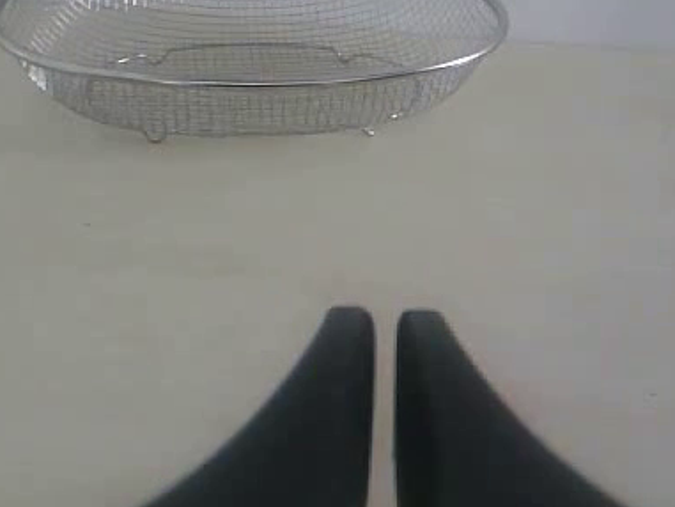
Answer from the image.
(1) distance from camera to the basket @ 247,41, in centimetres? Round it.
Solution: 64 cm
(2) distance from camera to pixel 456,107, in centimetres? Round it.
Solution: 57 cm
(3) distance from camera to pixel 160,82, in centimetres? Round it.
Solution: 45 cm
(4) distance from camera to pixel 119,201, in centimetres? Round it.
Solution: 47 cm
(5) distance from camera to pixel 564,257, in centimetres? Round it.
Solution: 44 cm
